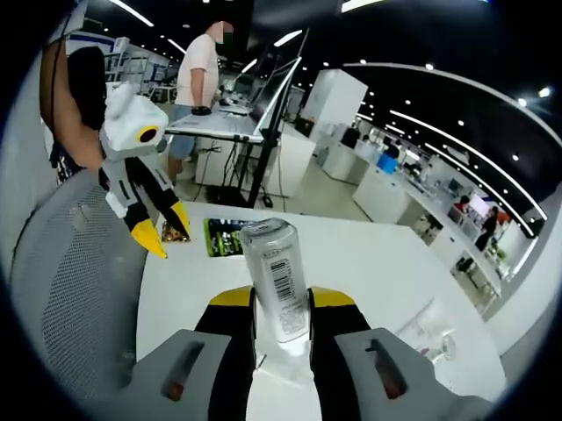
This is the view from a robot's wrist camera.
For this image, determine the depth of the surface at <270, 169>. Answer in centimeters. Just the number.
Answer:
202.6
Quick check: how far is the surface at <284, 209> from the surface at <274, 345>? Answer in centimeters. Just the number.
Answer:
183.1
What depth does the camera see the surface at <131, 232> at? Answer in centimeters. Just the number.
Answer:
14.2
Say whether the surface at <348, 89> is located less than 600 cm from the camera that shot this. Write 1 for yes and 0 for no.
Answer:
1
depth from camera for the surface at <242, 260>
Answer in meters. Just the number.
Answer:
0.352
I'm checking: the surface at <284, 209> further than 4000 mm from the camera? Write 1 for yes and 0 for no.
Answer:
0
